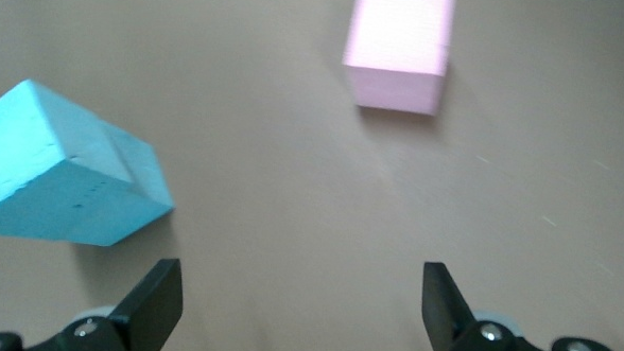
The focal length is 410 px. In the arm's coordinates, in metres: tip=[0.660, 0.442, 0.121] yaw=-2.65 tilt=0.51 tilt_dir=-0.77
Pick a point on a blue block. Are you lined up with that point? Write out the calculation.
Blue block: pixel (73, 178)
Going straight down, the gripper lands at: (348, 274)
Gap right in the image ~ -0.142 m
Gap up in the image ~ 0.052 m
Image right, in the arm's axes = (cos(yaw), sin(yaw)) = (cos(-2.65), sin(-2.65)) = (-0.882, -0.472)
Image up, in the arm's axes = (-sin(yaw), cos(yaw)) = (0.472, -0.882)
Move = gap right * image right + gap up * image up = -0.142 * (-0.882, -0.472) + 0.052 * (0.472, -0.882) = (0.150, 0.021) m
Goal = tip + move = (0.660, 0.442) + (0.150, 0.021) = (0.810, 0.463) m
Length of the move = sqrt(0.150**2 + 0.021**2) = 0.151 m
Lined up (within 0.02 m)? 0.151 >= 0.02, so no
